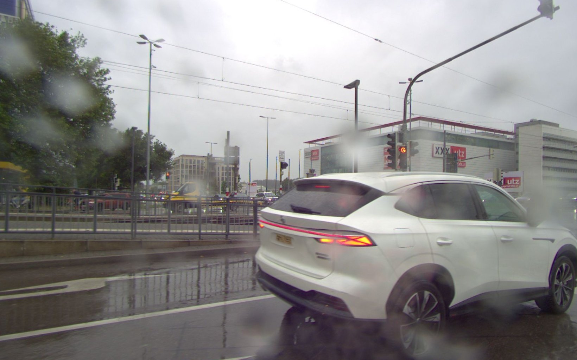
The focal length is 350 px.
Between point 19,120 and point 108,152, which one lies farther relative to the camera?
point 108,152

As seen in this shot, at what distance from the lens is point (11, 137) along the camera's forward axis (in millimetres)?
26669

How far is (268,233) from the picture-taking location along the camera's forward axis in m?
3.54

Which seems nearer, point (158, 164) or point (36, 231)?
point (36, 231)

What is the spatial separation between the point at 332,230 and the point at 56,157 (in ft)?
127

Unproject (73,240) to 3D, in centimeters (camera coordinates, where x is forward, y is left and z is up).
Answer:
(648, 410, -111)

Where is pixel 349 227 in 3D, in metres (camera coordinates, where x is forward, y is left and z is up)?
(2.76, -0.49, -0.36)

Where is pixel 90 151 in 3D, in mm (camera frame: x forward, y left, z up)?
(32073, 18547, 2536)

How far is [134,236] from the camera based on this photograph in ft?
23.7

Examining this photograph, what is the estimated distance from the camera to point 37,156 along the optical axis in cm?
2928

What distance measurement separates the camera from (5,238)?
5984 millimetres

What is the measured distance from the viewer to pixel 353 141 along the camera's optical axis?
34.9 feet

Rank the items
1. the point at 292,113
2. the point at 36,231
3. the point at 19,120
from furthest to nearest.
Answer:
the point at 19,120
the point at 292,113
the point at 36,231

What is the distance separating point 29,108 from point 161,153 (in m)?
19.3

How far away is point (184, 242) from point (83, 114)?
2957 centimetres

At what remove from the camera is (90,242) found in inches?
261

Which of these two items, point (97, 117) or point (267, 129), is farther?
point (97, 117)

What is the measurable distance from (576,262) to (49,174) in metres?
35.5

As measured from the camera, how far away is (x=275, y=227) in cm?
334

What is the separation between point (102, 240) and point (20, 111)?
35.3 metres

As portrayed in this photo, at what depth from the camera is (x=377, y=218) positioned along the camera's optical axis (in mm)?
2941

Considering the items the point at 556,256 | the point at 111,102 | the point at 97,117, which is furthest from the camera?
the point at 97,117

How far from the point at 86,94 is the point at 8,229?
3040cm
